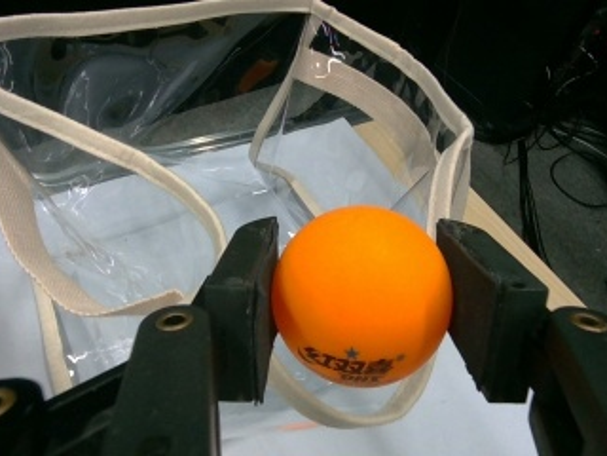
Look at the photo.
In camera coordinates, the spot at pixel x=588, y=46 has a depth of 1.453 meters.
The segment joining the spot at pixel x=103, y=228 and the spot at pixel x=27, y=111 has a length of 0.208 meters.
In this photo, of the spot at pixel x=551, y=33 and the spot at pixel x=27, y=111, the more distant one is the spot at pixel x=551, y=33.
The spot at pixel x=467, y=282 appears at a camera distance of 0.083 meters.
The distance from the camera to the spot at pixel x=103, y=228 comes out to 0.377 meters.
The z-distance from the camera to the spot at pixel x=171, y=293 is 0.186 meters.
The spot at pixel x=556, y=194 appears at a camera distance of 1.392 meters.
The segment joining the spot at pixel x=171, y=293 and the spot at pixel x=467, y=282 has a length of 0.140 meters.
